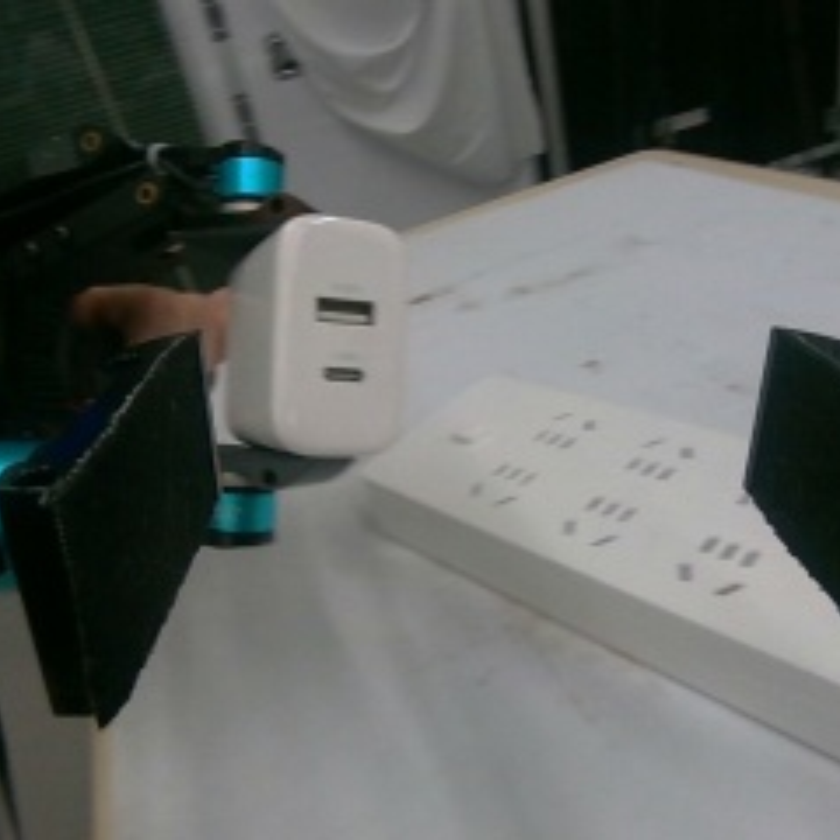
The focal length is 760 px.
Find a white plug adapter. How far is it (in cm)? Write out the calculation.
Pixel: (316, 344)
Opposite edges: (316, 215), (316, 456)
Apparent size = 456 - 215 = 241 px
Actual size ≈ 4.6 cm
Distance = focal length × actual size / apparent size = 760 × 4.6 / 241 = 14.5 cm
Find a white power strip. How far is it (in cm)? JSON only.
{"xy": [565, 495], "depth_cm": 26.7}
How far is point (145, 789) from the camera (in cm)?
23.6
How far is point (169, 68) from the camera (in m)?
1.97
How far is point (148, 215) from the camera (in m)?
0.18
